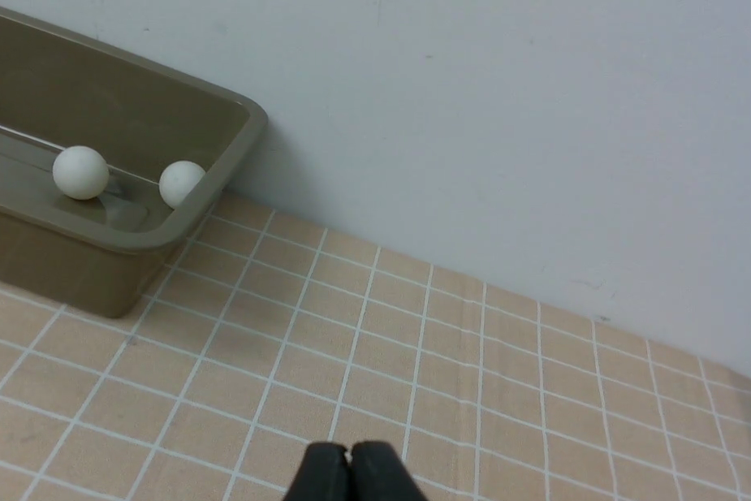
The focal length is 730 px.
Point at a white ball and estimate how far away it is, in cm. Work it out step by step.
Pixel: (79, 167)
Edges: (53, 172), (108, 172)
Size in pixels = 108 - 53 = 55 px
Real size ≈ 3.9 cm
Distance from the camera = focal length · real size / size in pixels = 730 · 3.9 / 55 = 51.8 cm
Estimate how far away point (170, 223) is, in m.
0.43
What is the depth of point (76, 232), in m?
0.41
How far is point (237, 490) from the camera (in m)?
0.42
